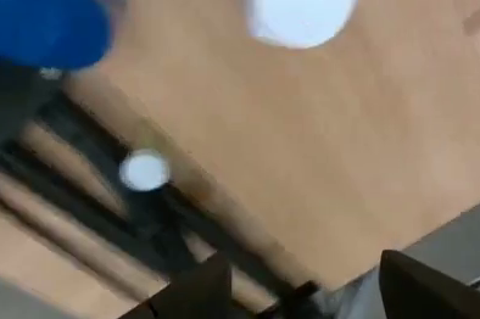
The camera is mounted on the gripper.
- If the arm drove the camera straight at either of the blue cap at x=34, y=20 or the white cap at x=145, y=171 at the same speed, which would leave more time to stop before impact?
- the white cap
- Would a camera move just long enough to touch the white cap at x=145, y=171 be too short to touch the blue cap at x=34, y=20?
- no
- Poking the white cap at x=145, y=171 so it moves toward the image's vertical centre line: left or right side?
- left
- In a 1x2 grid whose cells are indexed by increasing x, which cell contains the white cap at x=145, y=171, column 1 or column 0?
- column 0
